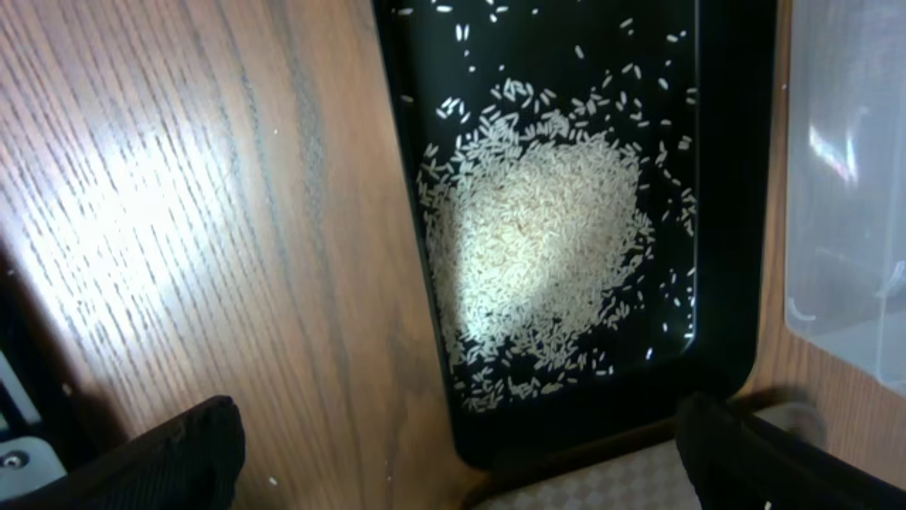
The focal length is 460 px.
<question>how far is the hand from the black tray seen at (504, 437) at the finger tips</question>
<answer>Measured from the fingertips, the black tray is 202 mm away.</answer>
